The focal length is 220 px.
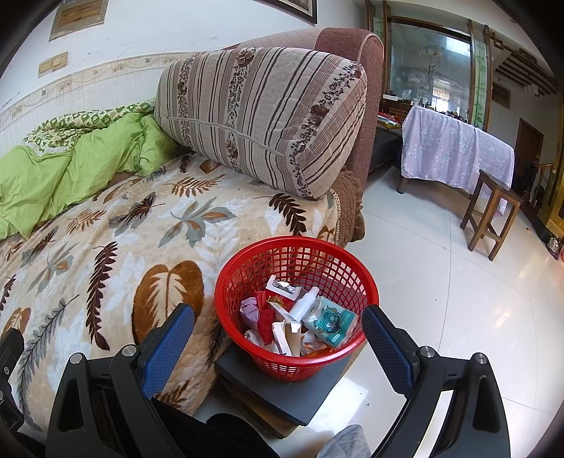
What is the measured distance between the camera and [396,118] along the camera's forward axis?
6.679 feet

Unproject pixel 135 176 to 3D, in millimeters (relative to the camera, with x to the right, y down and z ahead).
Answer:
(-532, -250, 652)

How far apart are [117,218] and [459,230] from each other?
72.99 inches

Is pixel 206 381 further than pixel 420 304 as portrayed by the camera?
No

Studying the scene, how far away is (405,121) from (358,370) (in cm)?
164.5

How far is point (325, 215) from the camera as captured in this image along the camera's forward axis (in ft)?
1.58

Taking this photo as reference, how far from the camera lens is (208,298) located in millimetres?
281

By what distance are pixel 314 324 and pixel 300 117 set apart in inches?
13.88

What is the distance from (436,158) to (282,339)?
174.3 cm

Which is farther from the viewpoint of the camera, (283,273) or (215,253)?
(283,273)

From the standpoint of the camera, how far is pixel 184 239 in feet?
1.14

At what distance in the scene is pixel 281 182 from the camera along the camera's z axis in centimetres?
46.4

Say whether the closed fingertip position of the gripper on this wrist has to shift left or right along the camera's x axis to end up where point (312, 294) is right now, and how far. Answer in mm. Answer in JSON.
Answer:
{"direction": "right", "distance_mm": 57}

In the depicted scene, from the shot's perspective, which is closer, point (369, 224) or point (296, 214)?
point (296, 214)

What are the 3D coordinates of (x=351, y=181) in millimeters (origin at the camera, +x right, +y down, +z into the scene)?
(208, -177, 575)

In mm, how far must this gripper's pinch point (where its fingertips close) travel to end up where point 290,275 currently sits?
250

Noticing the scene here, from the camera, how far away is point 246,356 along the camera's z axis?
346mm

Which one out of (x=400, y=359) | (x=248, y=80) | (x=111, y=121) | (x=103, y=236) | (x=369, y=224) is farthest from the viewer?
(x=369, y=224)

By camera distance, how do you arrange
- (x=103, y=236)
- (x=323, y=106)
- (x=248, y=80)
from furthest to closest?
(x=248, y=80), (x=103, y=236), (x=323, y=106)

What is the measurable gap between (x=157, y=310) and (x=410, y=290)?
0.91 m

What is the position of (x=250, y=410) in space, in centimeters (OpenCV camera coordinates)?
(-6.2, 37.7, 37.7)

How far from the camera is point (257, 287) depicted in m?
0.35

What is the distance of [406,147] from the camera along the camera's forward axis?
1.33 m

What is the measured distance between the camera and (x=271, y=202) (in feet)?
1.48

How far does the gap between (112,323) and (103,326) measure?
1.7 centimetres

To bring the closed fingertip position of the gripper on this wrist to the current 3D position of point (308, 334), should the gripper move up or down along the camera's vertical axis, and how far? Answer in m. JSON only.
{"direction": "down", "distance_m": 0.092}

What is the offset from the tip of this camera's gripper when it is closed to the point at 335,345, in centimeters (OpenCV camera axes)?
(7.4, 9.7, 12.4)
